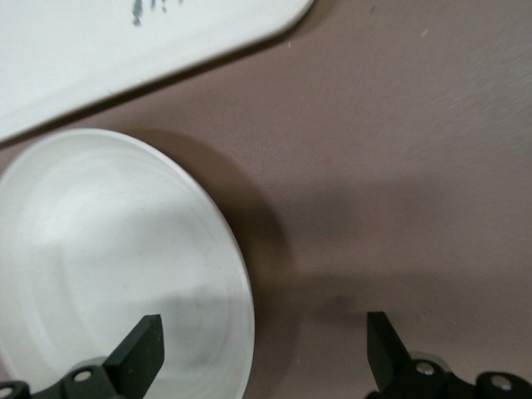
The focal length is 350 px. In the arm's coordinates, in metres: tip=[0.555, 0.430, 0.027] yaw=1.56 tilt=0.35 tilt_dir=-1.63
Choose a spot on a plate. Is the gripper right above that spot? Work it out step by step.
Plate: at (114, 239)
Where the gripper would land: (287, 295)
Gap right in the image ~ -0.118 m
Gap up in the image ~ 0.026 m
Image right, in the arm's axes = (cos(yaw), sin(yaw)) = (cos(1.56), sin(1.56)) = (0.011, 1.000)
Image up, in the arm's axes = (-sin(yaw), cos(yaw)) = (-1.000, 0.011)
Move = gap right * image right + gap up * image up = -0.118 * (0.011, 1.000) + 0.026 * (-1.000, 0.011) = (-0.027, -0.118) m
Target = tip + move = (0.555, 0.430) + (-0.027, -0.118) = (0.528, 0.312) m
Distance to move = sqrt((-0.027)**2 + (-0.118)**2) = 0.121 m
Lined up (within 0.02 m)? 0.121 >= 0.02, so no
